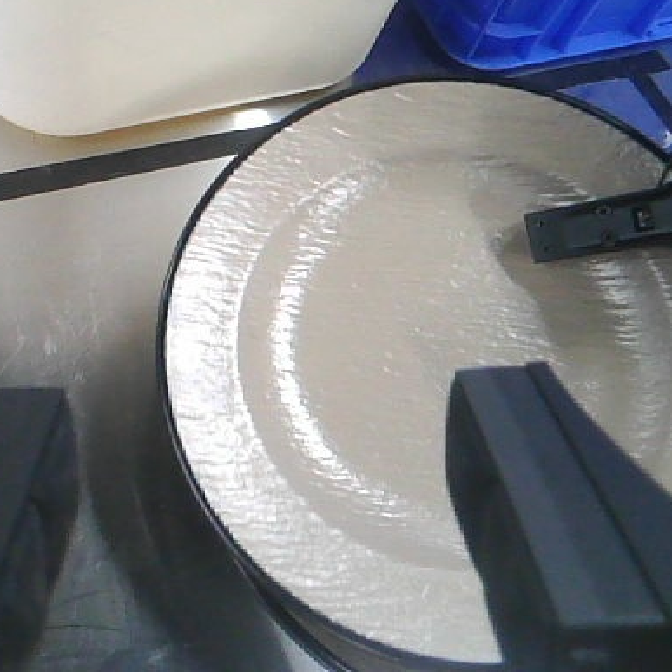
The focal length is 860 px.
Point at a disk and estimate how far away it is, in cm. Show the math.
Location: (421, 342)
Edges: (202, 492), (666, 246)
Size in pixels = √((666 - 202)² + (492 - 246)²) = 525 px
Physical size ≈ 21.1 cm
Distance from the camera = focal length × physical size / size in pixels = 860 × 21.1 / 525 = 34.6 cm
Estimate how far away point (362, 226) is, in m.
0.36
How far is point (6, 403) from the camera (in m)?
0.10
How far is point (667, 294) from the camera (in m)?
0.35
